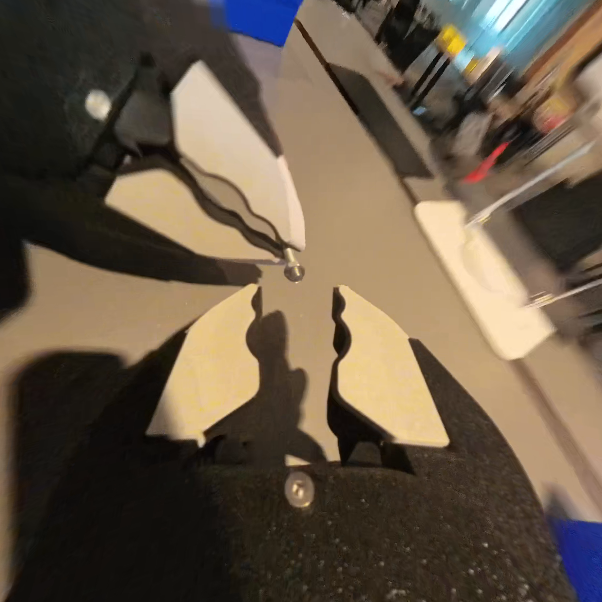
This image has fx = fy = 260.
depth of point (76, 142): 3.5 in.
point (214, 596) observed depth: 1.4 in.
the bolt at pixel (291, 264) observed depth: 5.3 in.
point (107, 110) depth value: 3.4 in.
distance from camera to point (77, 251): 6.1 in.
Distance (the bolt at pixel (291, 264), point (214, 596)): 4.6 in.
